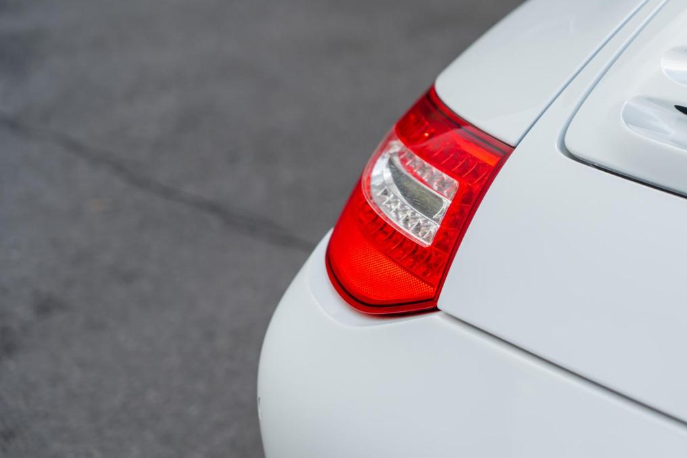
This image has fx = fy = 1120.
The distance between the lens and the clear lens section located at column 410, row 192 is 1408 mm.
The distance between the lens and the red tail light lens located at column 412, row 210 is 1390 mm.
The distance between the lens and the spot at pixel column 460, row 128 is 1405 mm.
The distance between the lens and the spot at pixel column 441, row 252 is 1330 mm.
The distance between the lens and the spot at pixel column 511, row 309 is 1249 mm.
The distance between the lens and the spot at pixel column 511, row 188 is 1294 mm.
